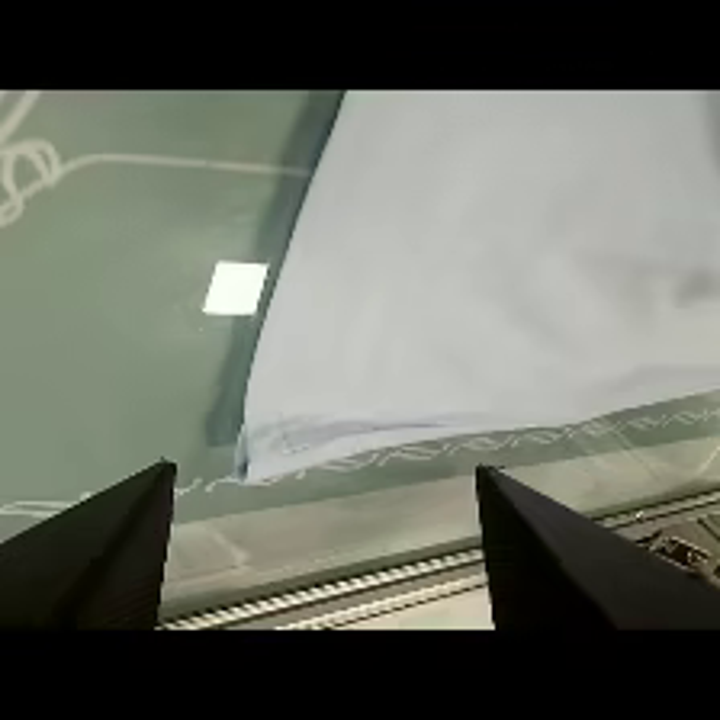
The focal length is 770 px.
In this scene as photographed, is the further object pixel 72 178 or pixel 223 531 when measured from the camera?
pixel 223 531

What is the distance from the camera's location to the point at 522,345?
28.7 centimetres

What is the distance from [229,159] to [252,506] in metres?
0.155

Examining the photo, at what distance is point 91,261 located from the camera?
0.190 meters

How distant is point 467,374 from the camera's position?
0.936 ft

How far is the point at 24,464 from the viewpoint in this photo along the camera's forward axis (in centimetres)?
23.0

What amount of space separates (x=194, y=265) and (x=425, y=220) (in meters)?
0.069

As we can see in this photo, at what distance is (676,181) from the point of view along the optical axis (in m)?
0.269

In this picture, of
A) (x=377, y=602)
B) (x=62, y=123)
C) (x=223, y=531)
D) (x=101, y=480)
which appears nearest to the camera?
(x=62, y=123)

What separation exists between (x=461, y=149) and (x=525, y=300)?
0.072m

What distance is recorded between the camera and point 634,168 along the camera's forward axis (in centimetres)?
25.5

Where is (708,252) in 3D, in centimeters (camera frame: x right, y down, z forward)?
(14.7, -4.8, 30.5)

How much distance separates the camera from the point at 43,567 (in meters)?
0.076

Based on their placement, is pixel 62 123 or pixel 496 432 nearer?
pixel 62 123

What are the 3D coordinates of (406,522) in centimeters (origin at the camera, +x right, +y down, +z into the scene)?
(3.4, 7.2, 36.9)

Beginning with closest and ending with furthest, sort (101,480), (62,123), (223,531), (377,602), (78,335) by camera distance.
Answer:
(62,123), (78,335), (101,480), (223,531), (377,602)

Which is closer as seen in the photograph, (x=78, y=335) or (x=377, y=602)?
(x=78, y=335)

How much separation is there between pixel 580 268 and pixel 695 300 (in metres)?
0.082

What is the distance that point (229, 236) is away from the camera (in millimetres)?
203

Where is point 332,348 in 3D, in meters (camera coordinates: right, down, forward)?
(-0.001, -0.008, 0.245)

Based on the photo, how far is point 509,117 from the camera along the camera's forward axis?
0.217m

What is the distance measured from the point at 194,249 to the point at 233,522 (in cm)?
14.1

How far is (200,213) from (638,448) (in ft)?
0.959
